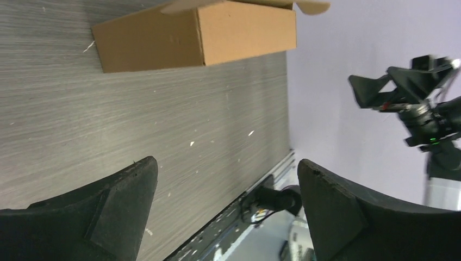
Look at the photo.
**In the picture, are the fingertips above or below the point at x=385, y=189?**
Above

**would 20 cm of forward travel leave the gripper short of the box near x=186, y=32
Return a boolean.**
False

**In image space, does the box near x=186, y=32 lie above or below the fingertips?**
Above

